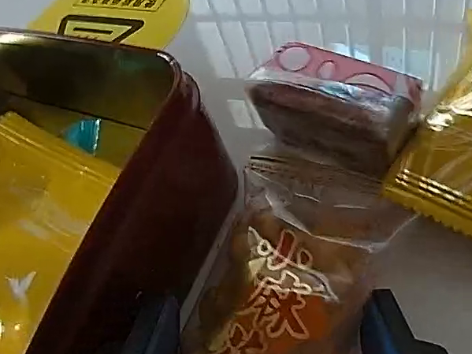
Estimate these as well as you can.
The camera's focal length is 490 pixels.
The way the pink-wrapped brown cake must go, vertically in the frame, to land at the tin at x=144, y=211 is down.
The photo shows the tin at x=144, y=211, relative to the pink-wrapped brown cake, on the left.
